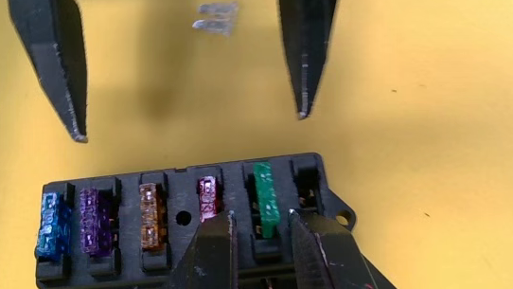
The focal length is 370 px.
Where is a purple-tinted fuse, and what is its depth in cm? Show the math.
Location: (96, 232)
Endpoints: (95, 188), (96, 256)
Span in the image = √((96 − 95)² + (256 − 188)²) = 68 px
Real span ≈ 2.1 cm
Distance = focal length × real span / span in the image = 370 × 2.1 / 68 = 11.4 cm
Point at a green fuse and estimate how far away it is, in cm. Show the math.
Location: (262, 169)
Endpoints: (262, 162), (272, 236)
Span in the image = √((272 − 262)² + (236 − 162)²) = 75 px
Real span ≈ 2.4 cm
Distance = focal length × real span / span in the image = 370 × 2.4 / 75 = 11.8 cm
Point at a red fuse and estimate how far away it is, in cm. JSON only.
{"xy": [207, 183], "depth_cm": 11.7}
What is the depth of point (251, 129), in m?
0.152
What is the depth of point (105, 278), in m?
0.112
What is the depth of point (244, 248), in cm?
11.2
